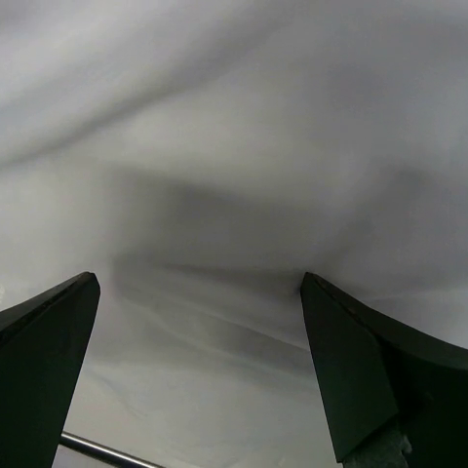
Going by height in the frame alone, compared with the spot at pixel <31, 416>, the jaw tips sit higher.
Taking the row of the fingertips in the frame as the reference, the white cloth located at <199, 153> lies above it.
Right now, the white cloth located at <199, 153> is 4.9 cm from the gripper tips.
